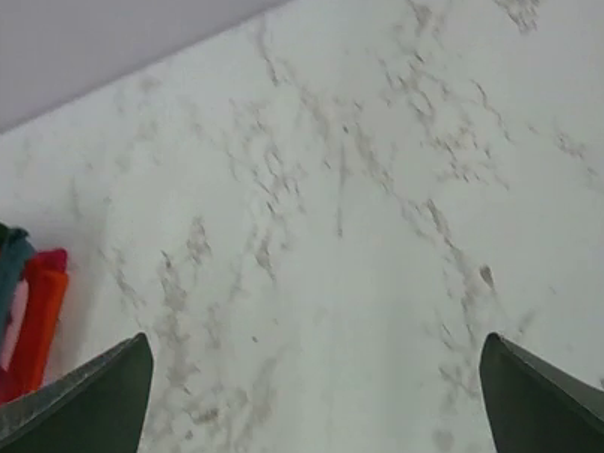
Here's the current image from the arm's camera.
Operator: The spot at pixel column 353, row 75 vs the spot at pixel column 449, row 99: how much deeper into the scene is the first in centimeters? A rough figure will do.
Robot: 7 cm
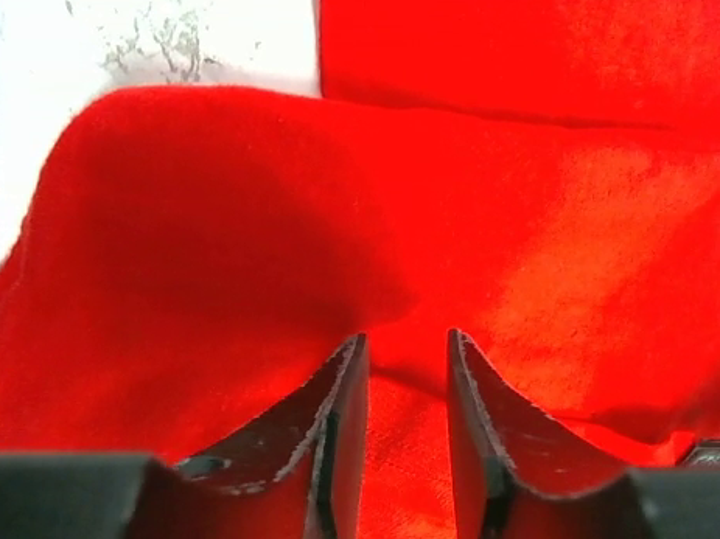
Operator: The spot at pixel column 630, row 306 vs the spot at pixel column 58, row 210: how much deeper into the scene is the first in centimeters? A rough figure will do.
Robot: 8 cm
